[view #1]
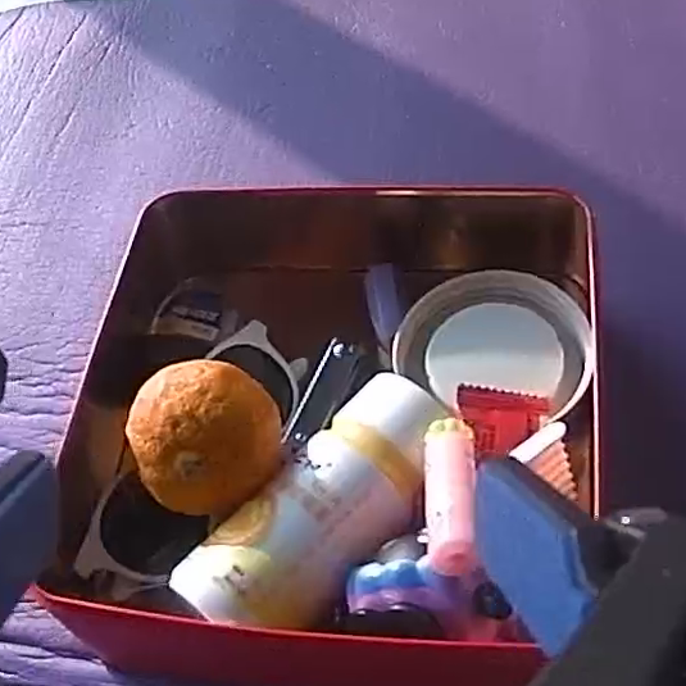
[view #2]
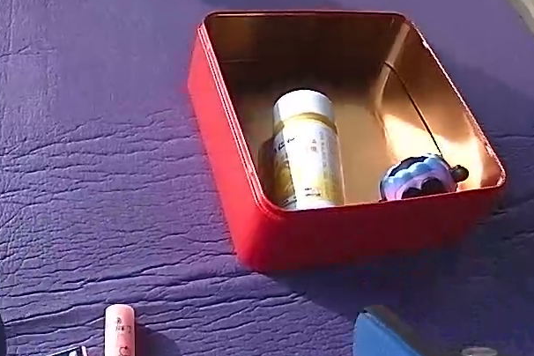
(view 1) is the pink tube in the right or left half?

Right

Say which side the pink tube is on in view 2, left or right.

Left

